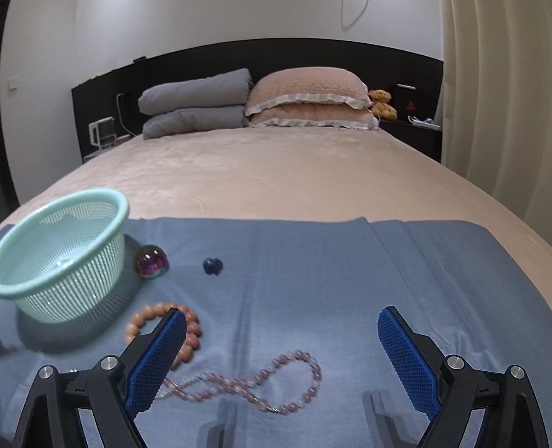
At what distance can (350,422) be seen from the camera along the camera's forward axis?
0.395 ft

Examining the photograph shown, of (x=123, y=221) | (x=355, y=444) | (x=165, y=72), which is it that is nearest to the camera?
(x=355, y=444)

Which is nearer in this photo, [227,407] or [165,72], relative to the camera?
[227,407]

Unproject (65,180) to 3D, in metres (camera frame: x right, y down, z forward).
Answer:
(-0.803, -0.182, 0.717)

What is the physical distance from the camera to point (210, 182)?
49.9 centimetres

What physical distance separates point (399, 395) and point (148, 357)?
16.1 cm

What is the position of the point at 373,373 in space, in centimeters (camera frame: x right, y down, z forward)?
(7.1, 10.8, 15.1)

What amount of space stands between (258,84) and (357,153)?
87.9 centimetres

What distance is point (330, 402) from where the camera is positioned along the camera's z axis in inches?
5.37

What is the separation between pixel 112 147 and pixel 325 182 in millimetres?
1626

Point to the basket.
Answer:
(53, 206)

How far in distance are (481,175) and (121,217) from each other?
142.9 centimetres

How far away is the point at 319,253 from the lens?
279mm

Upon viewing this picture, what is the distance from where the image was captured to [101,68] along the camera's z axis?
142.9 cm

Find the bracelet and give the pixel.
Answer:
(137, 321)

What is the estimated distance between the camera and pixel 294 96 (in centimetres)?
119.0

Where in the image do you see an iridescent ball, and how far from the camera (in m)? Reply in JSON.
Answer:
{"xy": [150, 261], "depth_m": 0.259}

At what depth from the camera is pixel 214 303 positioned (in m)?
0.224

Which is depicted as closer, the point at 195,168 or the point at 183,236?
the point at 183,236

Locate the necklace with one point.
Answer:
(263,383)

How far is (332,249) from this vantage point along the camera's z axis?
284mm
